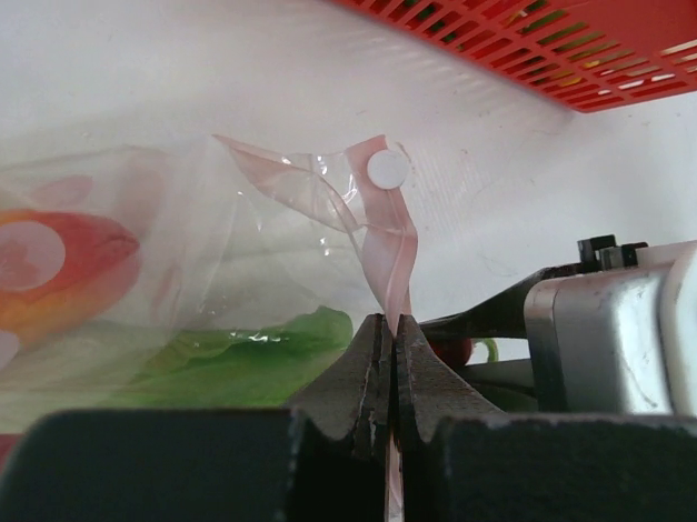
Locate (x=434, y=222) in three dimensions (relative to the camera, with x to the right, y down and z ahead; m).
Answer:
(0.066, -0.029, 0.363)

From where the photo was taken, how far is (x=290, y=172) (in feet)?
1.048

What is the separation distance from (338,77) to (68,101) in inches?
6.42

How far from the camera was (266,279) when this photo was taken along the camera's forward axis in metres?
0.303

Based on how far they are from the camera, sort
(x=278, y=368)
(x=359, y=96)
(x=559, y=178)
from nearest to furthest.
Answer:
(x=278, y=368), (x=359, y=96), (x=559, y=178)

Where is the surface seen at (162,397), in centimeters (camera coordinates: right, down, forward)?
(-10.1, 7.5, 27.5)

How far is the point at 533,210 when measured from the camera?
1.302 feet

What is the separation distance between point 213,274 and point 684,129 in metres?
0.503

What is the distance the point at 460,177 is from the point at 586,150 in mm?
146

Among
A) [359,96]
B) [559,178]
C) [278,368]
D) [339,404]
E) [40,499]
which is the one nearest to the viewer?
[40,499]

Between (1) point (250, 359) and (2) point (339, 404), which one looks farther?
(1) point (250, 359)

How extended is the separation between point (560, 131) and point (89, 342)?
0.391m

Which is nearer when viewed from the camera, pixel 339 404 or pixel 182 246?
pixel 339 404

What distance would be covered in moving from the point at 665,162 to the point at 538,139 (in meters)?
0.178

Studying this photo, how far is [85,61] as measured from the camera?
0.288m

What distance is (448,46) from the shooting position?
13.50 inches

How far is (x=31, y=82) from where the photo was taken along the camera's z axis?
27.9cm

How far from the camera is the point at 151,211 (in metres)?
0.291

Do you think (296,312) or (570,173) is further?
(570,173)

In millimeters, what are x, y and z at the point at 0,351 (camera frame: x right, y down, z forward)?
(-175, 46, 263)

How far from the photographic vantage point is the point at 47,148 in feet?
0.922

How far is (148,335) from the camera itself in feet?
0.930

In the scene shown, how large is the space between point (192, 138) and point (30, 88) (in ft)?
0.272
